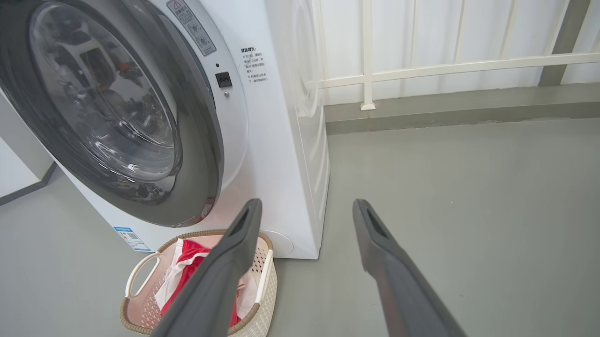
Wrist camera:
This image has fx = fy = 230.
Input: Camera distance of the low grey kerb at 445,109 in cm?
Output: 105.9 cm
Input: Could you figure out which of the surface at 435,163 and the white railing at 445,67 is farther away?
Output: The white railing at 445,67
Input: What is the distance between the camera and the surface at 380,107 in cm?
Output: 120.6 cm
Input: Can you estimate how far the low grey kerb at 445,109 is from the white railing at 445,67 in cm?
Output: 20.5 cm
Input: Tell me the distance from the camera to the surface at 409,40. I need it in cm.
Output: 105.3 cm
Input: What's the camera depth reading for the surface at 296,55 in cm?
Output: 42.1 cm
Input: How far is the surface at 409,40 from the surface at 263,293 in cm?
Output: 123.4 cm
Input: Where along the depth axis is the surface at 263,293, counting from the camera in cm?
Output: 41.0 cm
